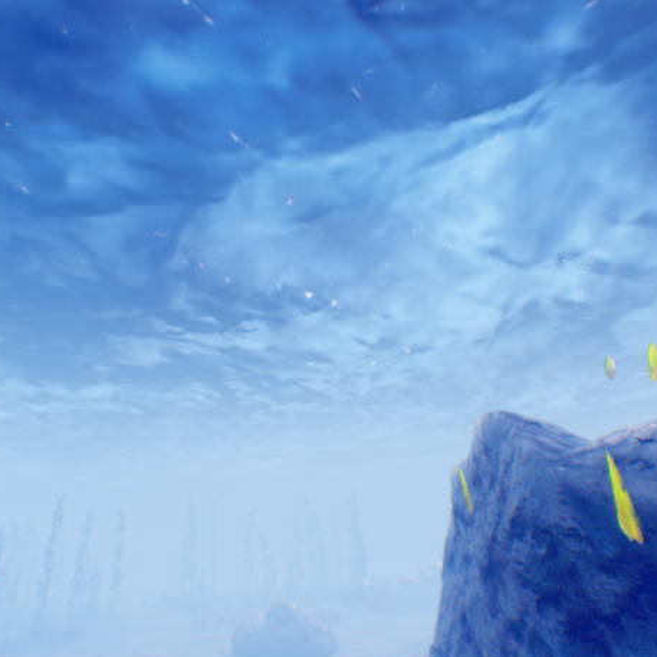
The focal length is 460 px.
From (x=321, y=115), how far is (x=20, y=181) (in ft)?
22.8

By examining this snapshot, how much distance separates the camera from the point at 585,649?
5.22m

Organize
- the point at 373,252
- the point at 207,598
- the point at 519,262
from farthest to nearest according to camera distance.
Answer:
the point at 207,598 → the point at 519,262 → the point at 373,252

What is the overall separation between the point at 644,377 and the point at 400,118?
90.5 feet

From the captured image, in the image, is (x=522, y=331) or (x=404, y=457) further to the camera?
(x=404, y=457)

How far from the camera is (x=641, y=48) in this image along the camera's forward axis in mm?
8204

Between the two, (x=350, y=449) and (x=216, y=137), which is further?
(x=350, y=449)

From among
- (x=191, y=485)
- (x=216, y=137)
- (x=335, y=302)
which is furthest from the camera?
(x=191, y=485)

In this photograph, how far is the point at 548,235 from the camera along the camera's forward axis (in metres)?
13.7

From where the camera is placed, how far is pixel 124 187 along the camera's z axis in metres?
10.1

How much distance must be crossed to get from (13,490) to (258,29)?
9236cm

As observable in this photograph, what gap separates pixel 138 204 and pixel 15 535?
39126 mm

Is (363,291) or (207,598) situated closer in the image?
(363,291)

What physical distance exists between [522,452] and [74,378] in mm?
22789

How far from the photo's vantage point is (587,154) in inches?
420

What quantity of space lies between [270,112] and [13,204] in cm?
686

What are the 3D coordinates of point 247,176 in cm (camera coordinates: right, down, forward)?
(-187, -353, 1016)

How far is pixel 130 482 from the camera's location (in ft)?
234

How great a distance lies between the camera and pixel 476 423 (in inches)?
296

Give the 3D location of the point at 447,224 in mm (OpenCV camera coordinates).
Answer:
(3210, -2891, 12783)

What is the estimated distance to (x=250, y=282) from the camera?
48.8 feet

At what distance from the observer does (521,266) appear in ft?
50.5

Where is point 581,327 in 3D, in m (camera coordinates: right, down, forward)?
(10.67, -0.20, 20.97)
